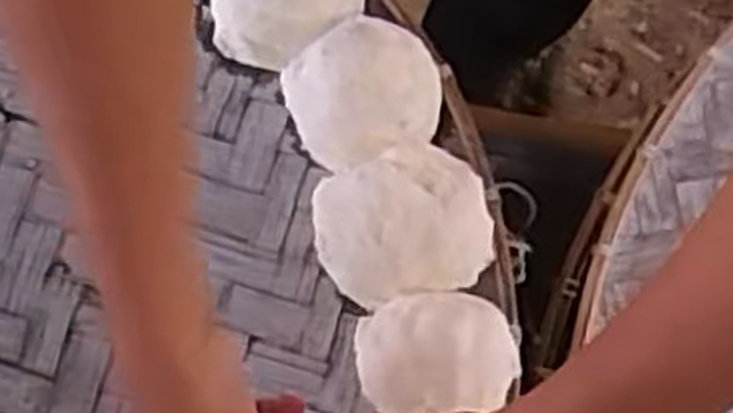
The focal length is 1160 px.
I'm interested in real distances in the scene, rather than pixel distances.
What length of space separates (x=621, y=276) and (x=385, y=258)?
133 mm

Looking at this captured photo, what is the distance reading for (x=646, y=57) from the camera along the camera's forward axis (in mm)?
1320

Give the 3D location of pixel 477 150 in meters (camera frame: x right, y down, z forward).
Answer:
(0.062, -0.031, 0.648)

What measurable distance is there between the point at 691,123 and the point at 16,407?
1.357 ft

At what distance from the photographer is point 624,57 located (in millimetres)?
1313

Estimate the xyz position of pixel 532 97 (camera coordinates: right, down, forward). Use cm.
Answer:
(18.9, -12.3, 131.2)

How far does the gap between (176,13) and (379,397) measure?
23.7 cm

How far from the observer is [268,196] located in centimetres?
67.3

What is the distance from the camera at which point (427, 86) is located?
0.646m

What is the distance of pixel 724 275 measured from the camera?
418 millimetres

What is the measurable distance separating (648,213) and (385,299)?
155mm

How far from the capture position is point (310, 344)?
653 millimetres

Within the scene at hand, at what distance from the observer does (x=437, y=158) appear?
62.7 cm

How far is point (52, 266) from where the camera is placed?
2.198ft

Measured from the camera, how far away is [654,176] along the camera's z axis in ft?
2.112

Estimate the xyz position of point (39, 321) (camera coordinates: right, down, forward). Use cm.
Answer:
(-18.5, 6.5, 66.3)
